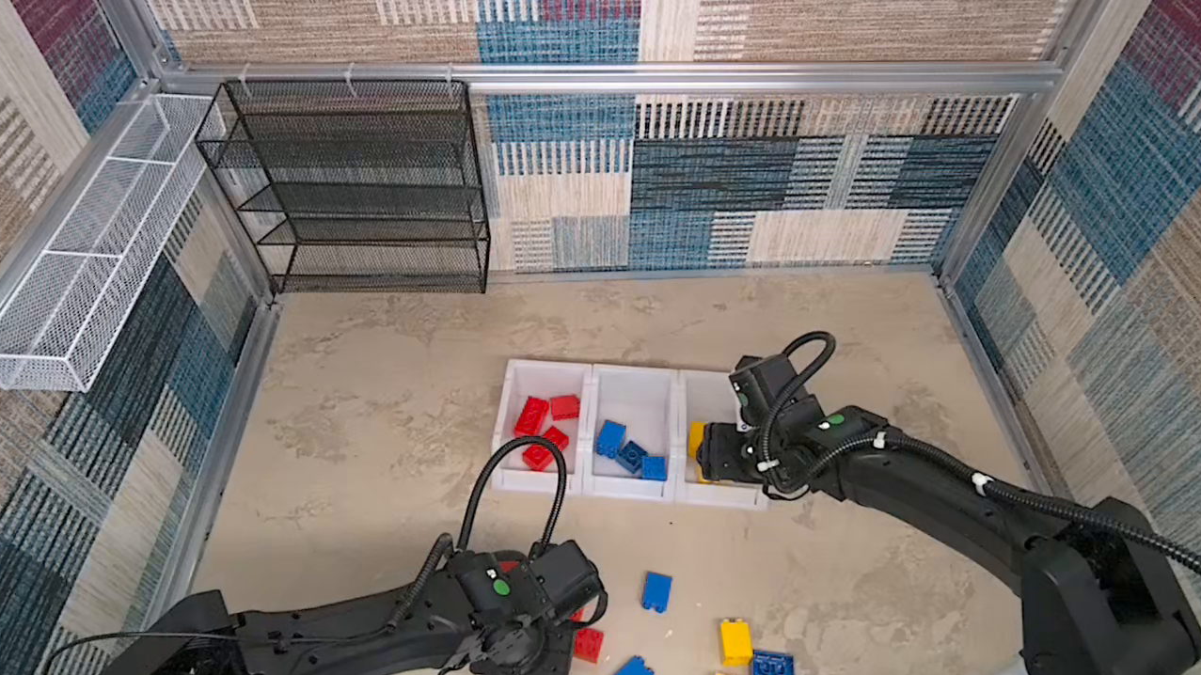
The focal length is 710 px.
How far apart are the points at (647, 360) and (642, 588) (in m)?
0.360
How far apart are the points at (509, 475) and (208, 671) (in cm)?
49.1
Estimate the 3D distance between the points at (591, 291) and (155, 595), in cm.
76.3
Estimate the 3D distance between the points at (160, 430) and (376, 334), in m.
0.336
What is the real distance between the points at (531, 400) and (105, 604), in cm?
57.6
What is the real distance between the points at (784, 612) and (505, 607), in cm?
43.6
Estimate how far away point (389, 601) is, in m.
0.535
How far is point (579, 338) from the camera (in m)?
1.145
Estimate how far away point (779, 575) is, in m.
0.896
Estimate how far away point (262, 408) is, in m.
1.080
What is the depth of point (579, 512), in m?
0.946
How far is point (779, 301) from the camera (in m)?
1.190
